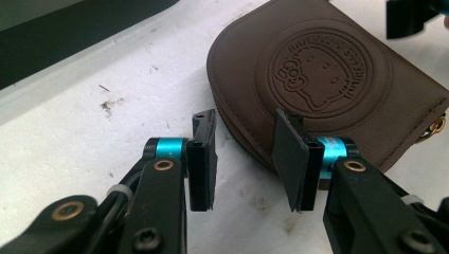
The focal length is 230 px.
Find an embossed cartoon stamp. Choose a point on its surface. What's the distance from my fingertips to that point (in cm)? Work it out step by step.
Where the fingertips would meet: pixel (244, 142), depth ≈ 11.4 cm
Embossed cartoon stamp: pixel (327, 74), depth ≈ 11.0 cm
Forward = object depth - fingertip depth = 11.0 - 11.4 = -0.4 cm
Right of the fingertips ≈ 4.0 cm
Down from the fingertips ≈ -3.3 cm
Straight-line distance = √(forward² + right² + down²) = √((-0.4)² + 4.0² + (-3.3)²) = 5.2 cm
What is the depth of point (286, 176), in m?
0.086
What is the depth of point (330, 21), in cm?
12.2
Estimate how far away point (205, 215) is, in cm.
11.0
